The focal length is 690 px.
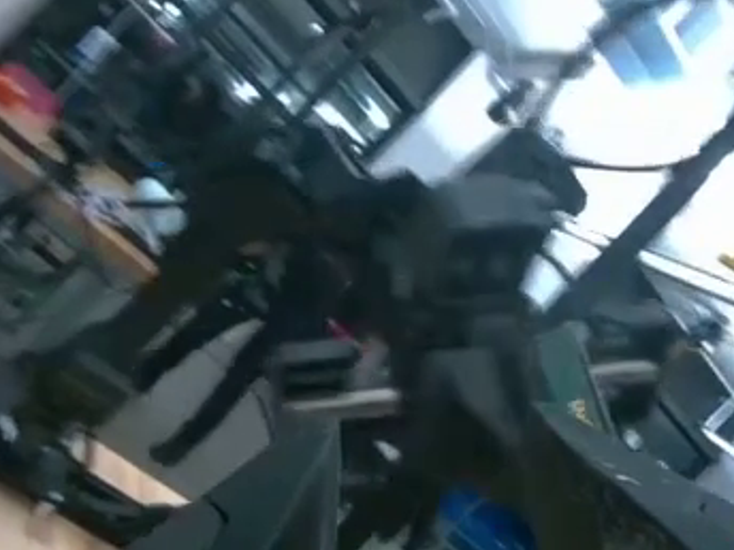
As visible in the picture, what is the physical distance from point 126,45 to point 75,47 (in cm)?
29.7

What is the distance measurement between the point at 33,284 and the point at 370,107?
8.103 ft

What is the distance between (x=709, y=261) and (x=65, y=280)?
2923 mm

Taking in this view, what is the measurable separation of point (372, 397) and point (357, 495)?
56.7 cm

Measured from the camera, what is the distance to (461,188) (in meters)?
0.303

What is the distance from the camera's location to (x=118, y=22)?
11.590ft

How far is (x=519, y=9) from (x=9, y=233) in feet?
9.941

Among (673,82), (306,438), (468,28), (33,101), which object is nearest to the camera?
(306,438)

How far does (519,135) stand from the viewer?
367 millimetres

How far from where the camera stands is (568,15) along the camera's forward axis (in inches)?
152.06

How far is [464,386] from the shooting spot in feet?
0.895

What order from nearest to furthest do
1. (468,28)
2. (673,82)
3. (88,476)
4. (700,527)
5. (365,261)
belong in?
1. (700,527)
2. (365,261)
3. (88,476)
4. (673,82)
5. (468,28)

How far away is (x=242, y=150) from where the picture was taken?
0.638 metres

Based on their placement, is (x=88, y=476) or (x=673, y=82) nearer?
(x=88, y=476)

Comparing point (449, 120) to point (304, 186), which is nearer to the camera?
point (304, 186)

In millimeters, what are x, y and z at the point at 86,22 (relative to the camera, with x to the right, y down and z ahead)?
(-1358, -1219, 3418)

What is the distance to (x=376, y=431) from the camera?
0.961 feet

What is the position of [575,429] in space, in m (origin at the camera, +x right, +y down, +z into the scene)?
(0.028, 0.021, 0.093)

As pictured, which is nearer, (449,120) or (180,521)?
(180,521)

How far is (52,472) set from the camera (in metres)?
0.710

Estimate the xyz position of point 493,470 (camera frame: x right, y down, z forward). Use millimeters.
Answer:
(49, 75, 260)

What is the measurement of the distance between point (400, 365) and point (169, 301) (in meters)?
0.419

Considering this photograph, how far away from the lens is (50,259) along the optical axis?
320.4cm
